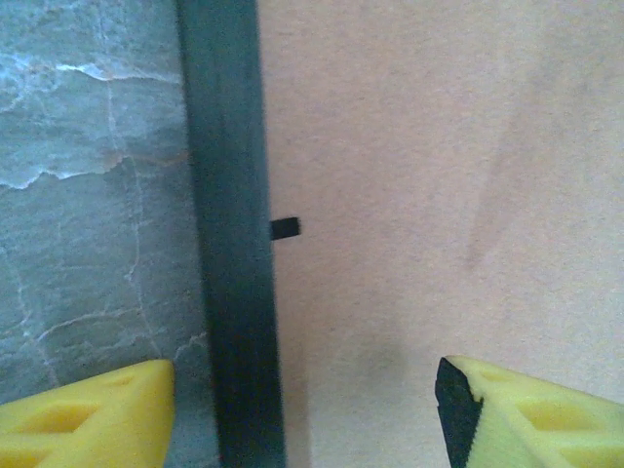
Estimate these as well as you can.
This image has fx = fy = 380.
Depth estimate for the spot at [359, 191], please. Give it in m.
Roughly 0.099 m from the viewpoint.
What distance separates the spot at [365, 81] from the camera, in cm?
9.4 cm.
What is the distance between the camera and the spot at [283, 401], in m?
It's 0.103 m away.
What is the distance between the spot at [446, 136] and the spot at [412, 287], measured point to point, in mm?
That's roughly 43 mm.
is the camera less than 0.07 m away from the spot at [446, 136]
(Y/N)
N
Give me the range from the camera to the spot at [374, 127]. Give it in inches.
About 3.8 in.
